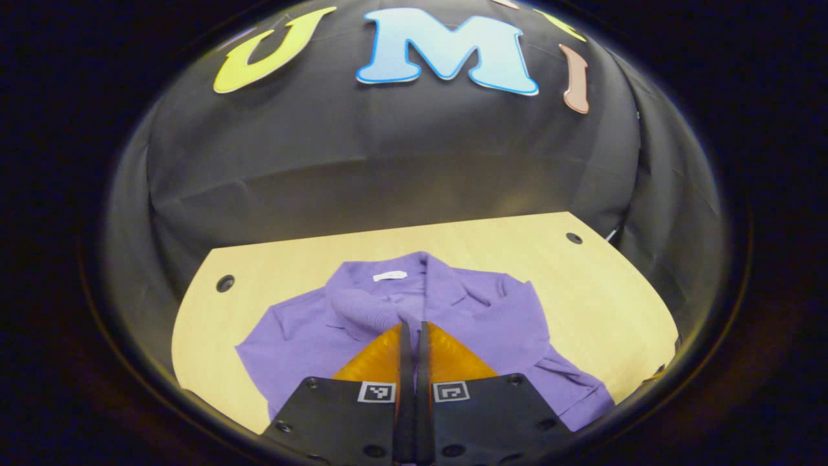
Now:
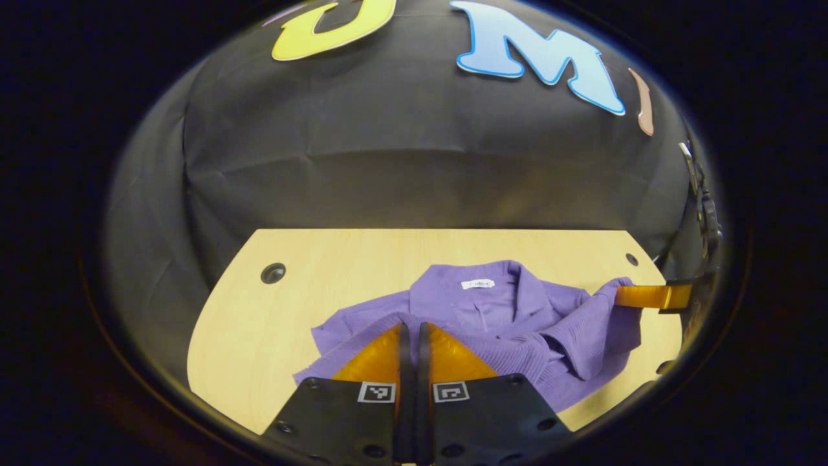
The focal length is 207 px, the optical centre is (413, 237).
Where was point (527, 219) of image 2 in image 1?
[447, 213]
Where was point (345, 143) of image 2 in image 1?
[271, 164]
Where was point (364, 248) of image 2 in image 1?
[296, 256]
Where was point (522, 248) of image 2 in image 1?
[444, 241]
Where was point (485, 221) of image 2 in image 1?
[404, 220]
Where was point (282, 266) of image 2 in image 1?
[232, 278]
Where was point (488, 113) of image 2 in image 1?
[387, 119]
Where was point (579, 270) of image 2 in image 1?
[506, 256]
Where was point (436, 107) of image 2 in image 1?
[341, 122]
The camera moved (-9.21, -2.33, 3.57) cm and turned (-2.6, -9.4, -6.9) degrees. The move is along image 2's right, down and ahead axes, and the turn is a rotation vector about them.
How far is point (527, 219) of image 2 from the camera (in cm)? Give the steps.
In image 1: (447, 213)
Lens distortion: too large to triangulate
Depth ≈ 40.8 cm
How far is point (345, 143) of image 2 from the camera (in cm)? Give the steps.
In image 1: (271, 164)
Lens distortion: too large to triangulate
Depth ≈ 34.0 cm
